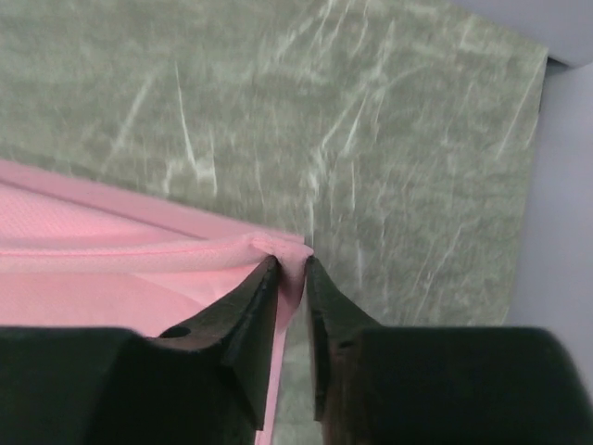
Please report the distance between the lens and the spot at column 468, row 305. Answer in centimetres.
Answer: Somewhere near 22.7cm.
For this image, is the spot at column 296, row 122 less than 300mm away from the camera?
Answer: yes
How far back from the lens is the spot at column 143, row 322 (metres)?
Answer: 0.167m or so.
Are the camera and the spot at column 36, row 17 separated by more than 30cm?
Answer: no
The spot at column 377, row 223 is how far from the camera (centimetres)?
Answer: 21.0cm from the camera.
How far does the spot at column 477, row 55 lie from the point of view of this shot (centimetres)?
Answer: I'd say 23.4cm.
